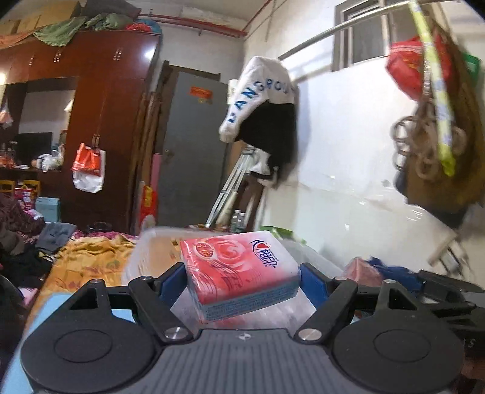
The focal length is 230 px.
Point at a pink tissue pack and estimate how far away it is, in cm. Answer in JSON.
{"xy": [239, 273], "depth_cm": 13.0}
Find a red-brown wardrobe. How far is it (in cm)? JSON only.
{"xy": [100, 121], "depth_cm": 176.5}
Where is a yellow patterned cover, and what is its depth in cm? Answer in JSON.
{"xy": [88, 261], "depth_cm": 82.3}
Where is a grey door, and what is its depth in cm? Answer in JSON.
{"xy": [194, 145], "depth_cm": 248.6}
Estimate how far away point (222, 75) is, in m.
2.517
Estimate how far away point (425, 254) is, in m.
0.550
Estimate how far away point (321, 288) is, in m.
0.109
